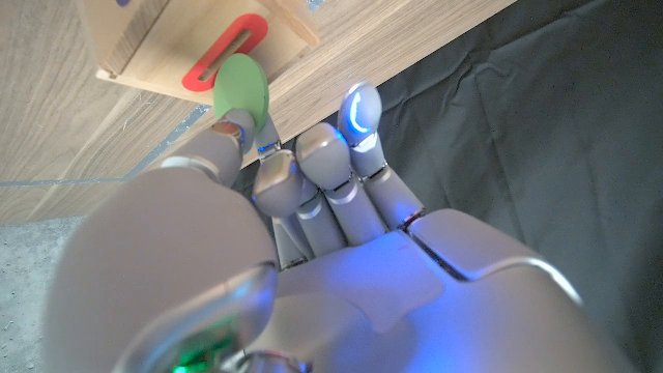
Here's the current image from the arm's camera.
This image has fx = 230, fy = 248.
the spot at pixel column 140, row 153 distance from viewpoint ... 37 centimeters.
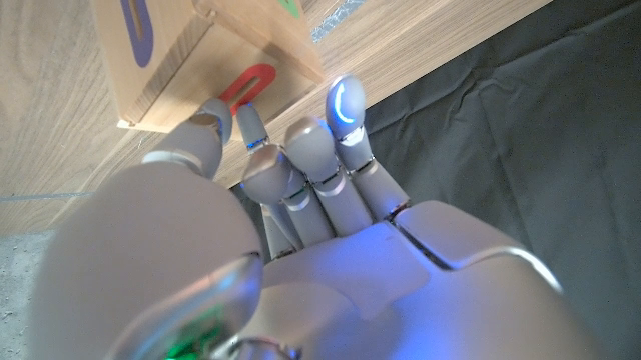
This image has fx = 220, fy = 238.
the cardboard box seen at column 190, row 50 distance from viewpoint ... 9 centimeters.
